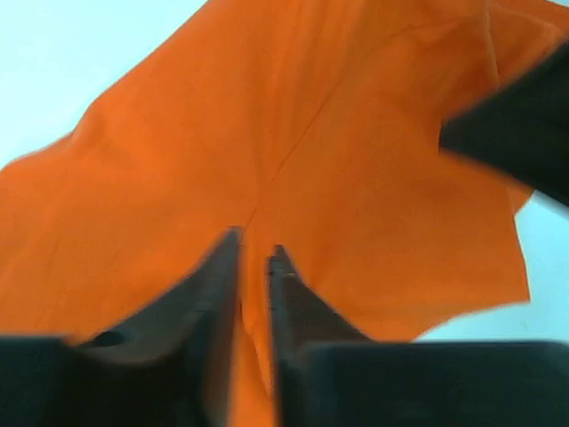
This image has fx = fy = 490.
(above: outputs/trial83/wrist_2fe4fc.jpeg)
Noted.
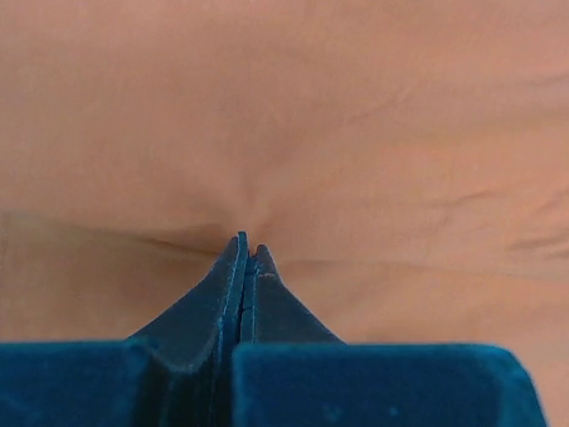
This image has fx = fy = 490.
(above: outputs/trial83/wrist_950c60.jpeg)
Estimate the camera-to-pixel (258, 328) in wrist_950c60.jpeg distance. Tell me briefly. Depth: 8.5cm.
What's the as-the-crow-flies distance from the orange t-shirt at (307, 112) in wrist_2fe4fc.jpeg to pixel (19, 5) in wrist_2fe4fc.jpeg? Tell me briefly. I get 13.7cm.
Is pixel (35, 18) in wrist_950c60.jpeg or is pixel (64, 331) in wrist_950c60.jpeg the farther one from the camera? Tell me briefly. Pixel (64, 331) in wrist_950c60.jpeg is further.
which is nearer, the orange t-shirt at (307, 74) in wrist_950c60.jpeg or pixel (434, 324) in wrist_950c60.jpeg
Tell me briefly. The orange t-shirt at (307, 74) in wrist_950c60.jpeg is closest.
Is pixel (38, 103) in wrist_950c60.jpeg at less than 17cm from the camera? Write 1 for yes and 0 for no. 1
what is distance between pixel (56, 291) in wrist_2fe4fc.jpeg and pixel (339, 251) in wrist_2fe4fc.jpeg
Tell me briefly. Best guess: 13.3cm.
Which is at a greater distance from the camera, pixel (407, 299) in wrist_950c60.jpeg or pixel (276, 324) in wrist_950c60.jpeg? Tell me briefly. Pixel (407, 299) in wrist_950c60.jpeg, it's more distant.
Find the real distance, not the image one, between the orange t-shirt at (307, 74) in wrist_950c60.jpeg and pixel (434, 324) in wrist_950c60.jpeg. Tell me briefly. Looks like 10.7cm.
